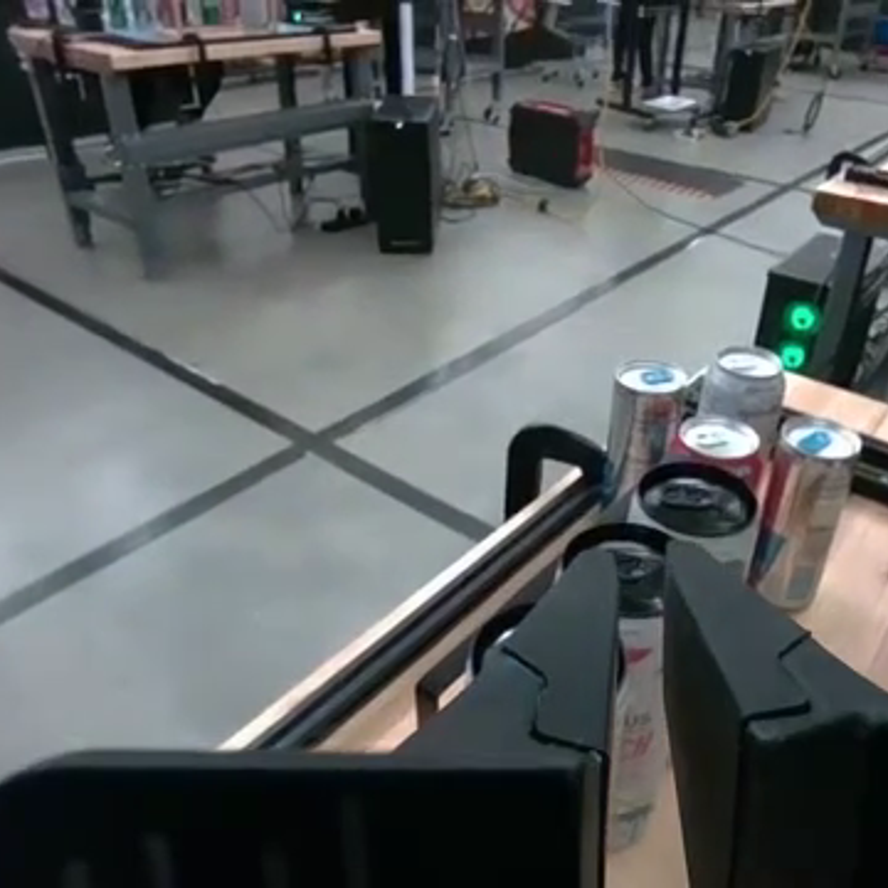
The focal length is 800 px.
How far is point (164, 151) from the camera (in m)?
3.10
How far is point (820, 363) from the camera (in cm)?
198.6
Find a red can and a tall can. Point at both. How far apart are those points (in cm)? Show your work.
Red can: pixel (721, 442), depth ~ 54.5 cm
Tall can: pixel (649, 381), depth ~ 59.1 cm
Difference in the image plane ~ 6.3 cm
Depth difference = 59.1 - 54.5 = 4.6 cm
Straight-line distance = sqrt(difference in the image plane**2 + depth difference**2) = sqrt(6.3**2 + 4.6**2) = 7.8 cm
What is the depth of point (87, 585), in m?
1.75
